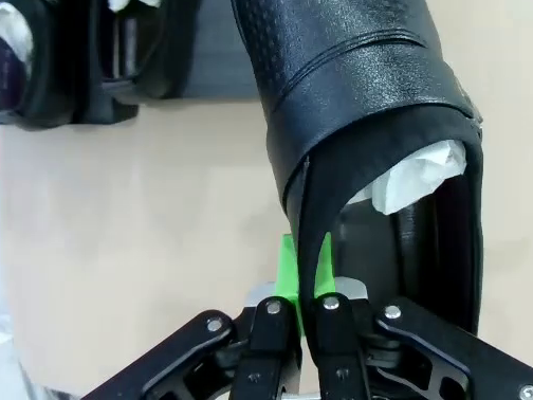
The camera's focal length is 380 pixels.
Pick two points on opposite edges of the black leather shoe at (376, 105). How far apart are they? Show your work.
Real size ~ 6.2 cm
Edges: (267, 131), (460, 87)
Apparent size = sqrt((460 - 267)**2 + (131 - 87)**2) = 198 px
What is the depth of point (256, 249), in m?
0.405
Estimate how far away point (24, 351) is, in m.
0.389
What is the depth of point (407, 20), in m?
0.115
